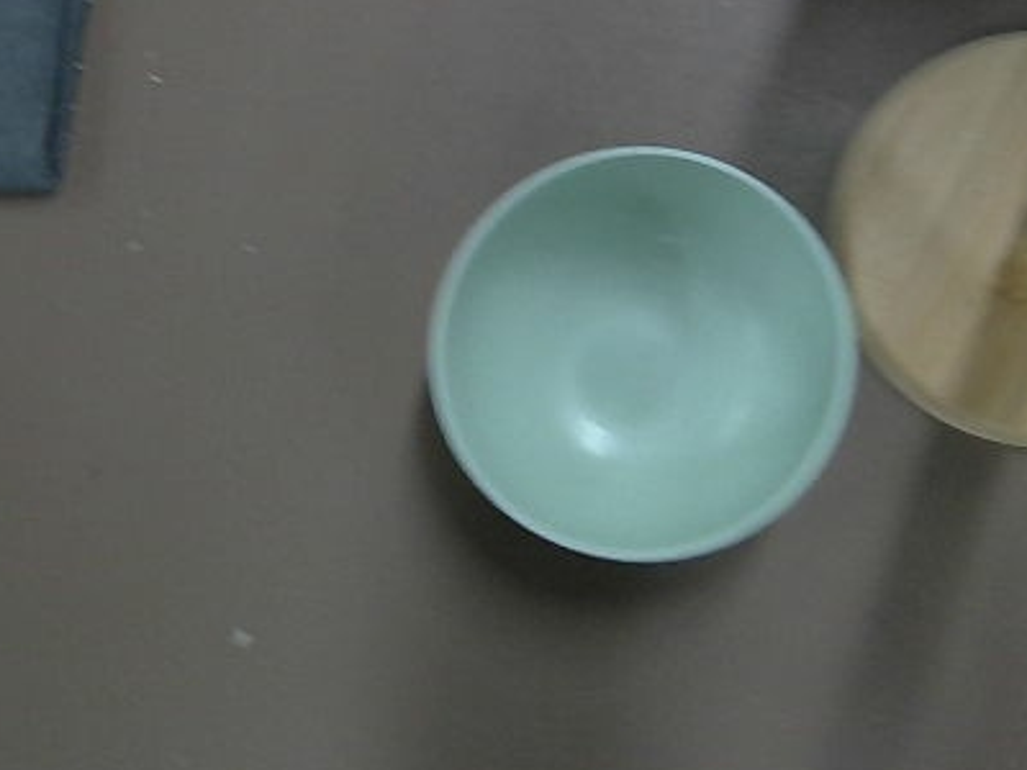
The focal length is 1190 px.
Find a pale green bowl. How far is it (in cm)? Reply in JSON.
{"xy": [643, 350], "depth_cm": 42.8}
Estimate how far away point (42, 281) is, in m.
0.466
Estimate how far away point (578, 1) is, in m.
0.460
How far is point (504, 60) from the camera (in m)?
0.460
